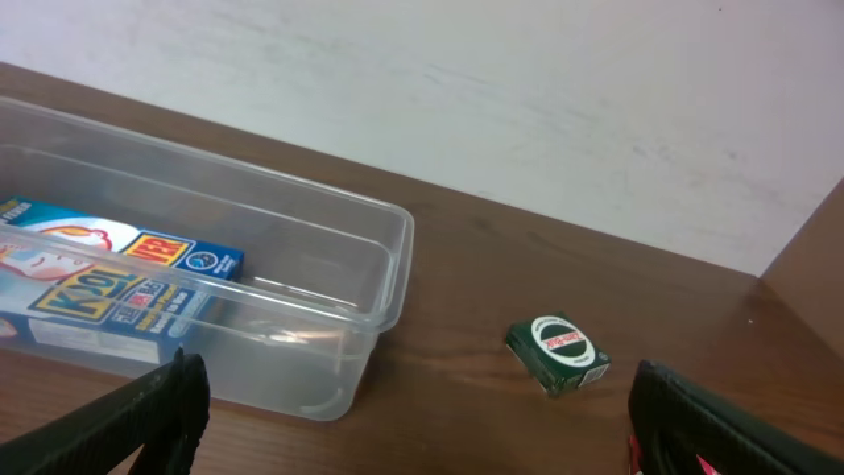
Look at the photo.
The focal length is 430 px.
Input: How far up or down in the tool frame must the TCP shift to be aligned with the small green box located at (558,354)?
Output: Down by 6.1 in.
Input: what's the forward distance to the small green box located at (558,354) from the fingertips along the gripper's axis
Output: ~7.8 in.
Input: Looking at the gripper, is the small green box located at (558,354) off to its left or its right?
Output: Right.
